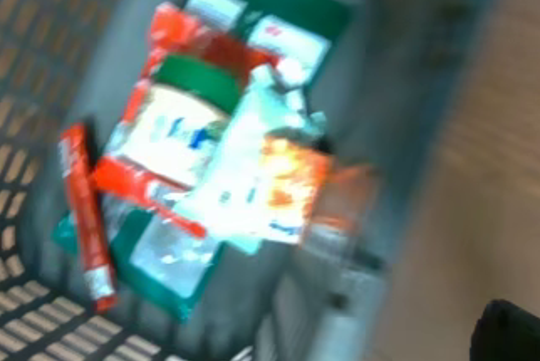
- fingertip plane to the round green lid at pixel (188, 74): 31.8 cm
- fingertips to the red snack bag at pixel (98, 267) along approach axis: 29.2 cm
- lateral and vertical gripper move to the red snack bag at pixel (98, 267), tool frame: left by 9.3 cm, down by 22.9 cm
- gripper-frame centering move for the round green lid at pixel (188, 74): left by 1.5 cm, down by 6.7 cm
